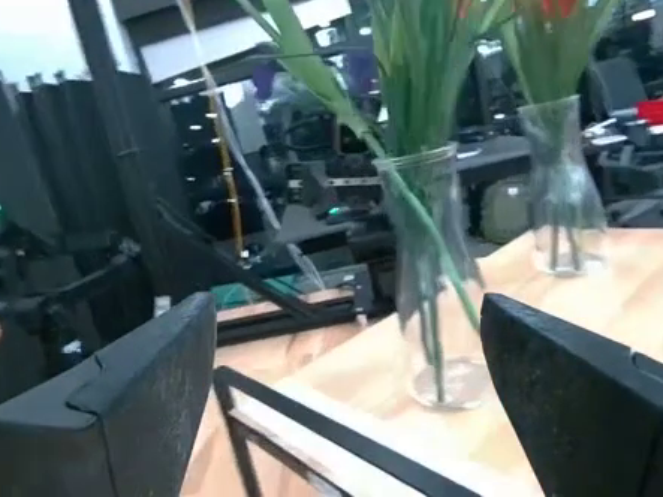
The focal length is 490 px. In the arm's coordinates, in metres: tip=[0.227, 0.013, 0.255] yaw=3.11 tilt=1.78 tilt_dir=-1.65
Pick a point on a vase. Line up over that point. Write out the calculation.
Vase: at (567, 219)
Spot straight below the gripper: below the image
Offset right in the image ≈ 0.189 m
Offset up in the image ≈ 0.285 m
Image right, in the arm's axes = (cos(yaw), sin(yaw)) = (cos(3.11), sin(3.11)) = (-1.000, 0.032)
Image up, in the arm's axes = (-sin(yaw), cos(yaw)) = (-0.032, -1.000)
Move = offset right × image right + offset up × image up = 0.189 × (-1.000, 0.032) + 0.285 × (-0.032, -1.000) = (-0.198, -0.279) m
Target = tip + move = (0.227, 0.013) + (-0.198, -0.279) = (0.029, -0.266) m
Length of the move = √((-0.198)² + (-0.279)²) = 0.342 m
Lined up to begin with (within 0.02 m)? 0.342 ≥ 0.02, so no
